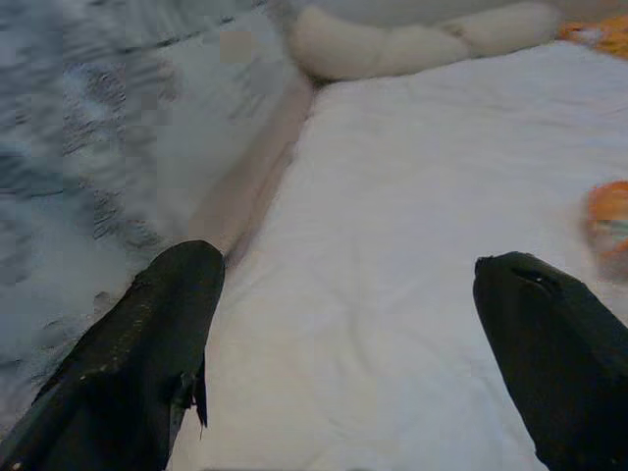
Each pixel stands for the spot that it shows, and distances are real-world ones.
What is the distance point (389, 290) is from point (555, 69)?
2.493 ft

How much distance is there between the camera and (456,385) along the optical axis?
317 mm

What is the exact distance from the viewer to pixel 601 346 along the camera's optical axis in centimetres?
6.1

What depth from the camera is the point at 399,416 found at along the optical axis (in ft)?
1.01

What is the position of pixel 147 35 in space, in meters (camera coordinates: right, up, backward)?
(-0.200, 0.239, -0.470)

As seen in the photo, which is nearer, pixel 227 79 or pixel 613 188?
pixel 613 188

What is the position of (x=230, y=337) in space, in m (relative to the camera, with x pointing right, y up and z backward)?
(-0.087, -0.100, -0.402)

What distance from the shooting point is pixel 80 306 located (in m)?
0.31

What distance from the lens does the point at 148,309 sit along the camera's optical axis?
68 millimetres

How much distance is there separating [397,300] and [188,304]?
0.34 m

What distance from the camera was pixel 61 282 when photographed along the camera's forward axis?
297 millimetres

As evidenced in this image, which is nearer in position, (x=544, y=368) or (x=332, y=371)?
(x=544, y=368)

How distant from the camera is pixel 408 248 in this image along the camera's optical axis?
0.46 metres

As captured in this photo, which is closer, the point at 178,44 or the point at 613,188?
the point at 613,188

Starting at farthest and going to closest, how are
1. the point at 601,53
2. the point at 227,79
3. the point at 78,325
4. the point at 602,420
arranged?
the point at 601,53 > the point at 227,79 > the point at 78,325 > the point at 602,420

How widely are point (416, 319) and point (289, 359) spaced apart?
4.80 inches

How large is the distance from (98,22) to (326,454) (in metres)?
0.45

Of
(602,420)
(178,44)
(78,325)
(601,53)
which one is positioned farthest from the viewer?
(601,53)

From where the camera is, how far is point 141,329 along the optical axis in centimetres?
6.4

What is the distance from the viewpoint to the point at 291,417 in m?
0.32

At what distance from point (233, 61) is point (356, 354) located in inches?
21.48

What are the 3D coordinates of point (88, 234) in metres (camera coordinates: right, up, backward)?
(-0.187, 0.003, -0.326)

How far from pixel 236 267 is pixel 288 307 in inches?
4.50
